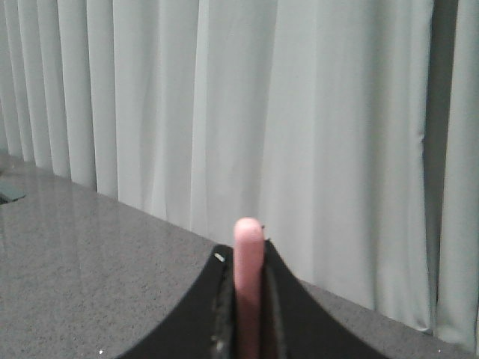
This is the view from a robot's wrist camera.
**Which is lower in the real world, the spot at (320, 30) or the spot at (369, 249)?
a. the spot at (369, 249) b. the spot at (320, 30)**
a.

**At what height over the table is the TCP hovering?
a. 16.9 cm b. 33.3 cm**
b.

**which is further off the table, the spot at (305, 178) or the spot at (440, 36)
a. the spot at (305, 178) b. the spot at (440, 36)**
b.

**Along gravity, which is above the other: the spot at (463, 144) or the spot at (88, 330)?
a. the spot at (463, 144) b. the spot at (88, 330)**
a.

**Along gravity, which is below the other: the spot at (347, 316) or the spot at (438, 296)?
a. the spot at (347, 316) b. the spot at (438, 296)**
a.

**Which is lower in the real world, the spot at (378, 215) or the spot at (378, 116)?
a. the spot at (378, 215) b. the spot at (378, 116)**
a.

